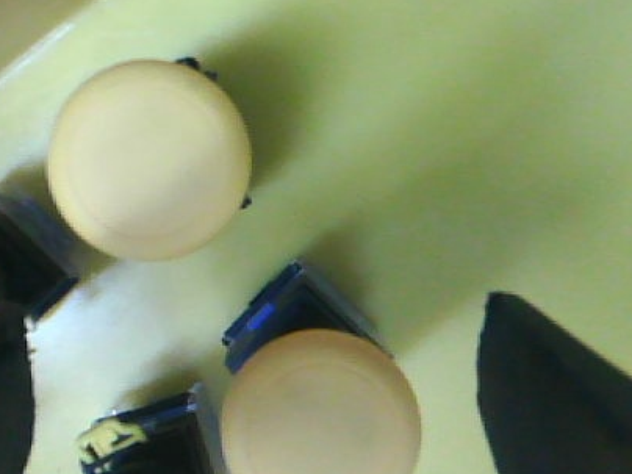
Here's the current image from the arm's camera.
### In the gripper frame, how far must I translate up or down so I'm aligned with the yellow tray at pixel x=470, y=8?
Up: 32 millimeters.

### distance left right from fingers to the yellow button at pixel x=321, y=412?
Right: 10 millimeters.

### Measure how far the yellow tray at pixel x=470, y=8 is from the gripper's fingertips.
Approx. 134 millimeters.

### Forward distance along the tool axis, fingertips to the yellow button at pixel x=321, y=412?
Approx. 21 millimeters.

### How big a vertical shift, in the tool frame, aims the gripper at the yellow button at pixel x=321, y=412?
Down: 27 millimeters.

